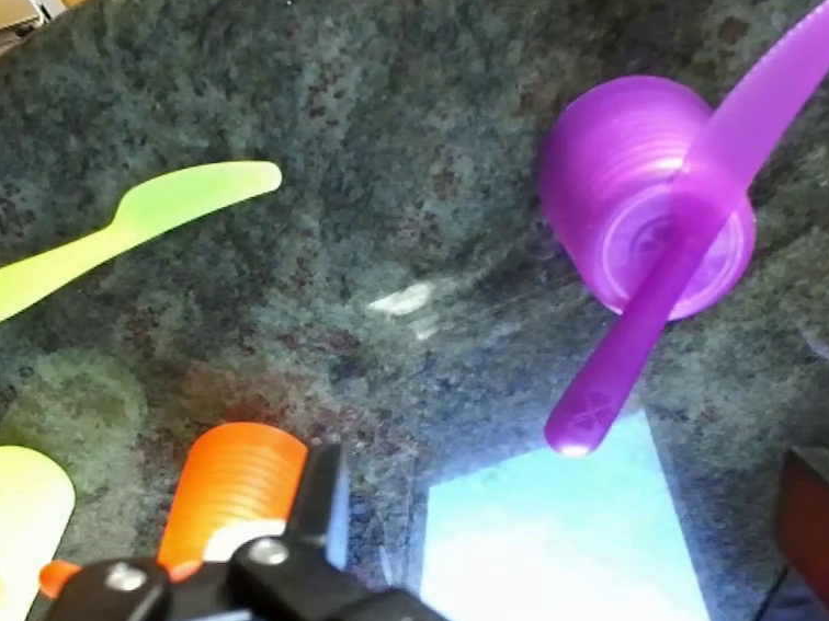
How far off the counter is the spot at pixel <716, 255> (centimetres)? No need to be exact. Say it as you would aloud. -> Nine centimetres.
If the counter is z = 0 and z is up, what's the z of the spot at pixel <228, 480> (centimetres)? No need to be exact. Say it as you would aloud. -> Four centimetres.
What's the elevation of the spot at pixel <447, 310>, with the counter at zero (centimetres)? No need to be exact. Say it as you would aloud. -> Zero centimetres.
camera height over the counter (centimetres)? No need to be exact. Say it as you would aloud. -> Thirty-four centimetres.
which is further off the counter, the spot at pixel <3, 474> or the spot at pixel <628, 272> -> The spot at pixel <628, 272>.
